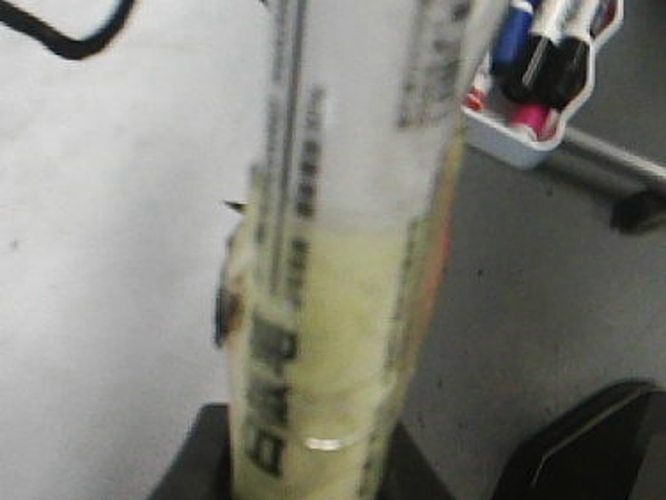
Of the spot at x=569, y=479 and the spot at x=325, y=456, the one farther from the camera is the spot at x=569, y=479.
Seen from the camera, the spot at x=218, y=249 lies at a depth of 0.207 metres.
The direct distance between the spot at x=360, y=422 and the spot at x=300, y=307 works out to 0.016 metres.
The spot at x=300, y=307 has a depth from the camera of 0.080 metres.
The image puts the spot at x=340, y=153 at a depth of 0.071 metres.
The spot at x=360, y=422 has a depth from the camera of 0.088 metres.
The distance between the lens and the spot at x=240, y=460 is 0.092 metres.
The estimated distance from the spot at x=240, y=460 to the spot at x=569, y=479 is 0.927 metres.
